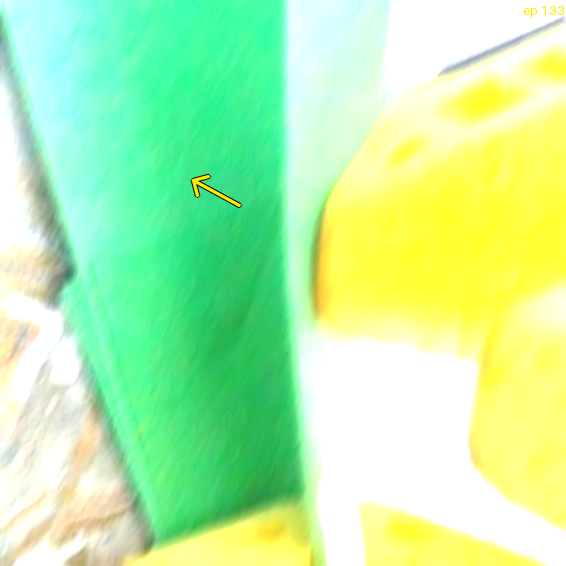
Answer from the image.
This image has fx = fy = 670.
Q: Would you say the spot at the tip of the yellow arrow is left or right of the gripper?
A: Left
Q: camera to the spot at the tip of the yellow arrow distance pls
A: Approximately 7.4 cm
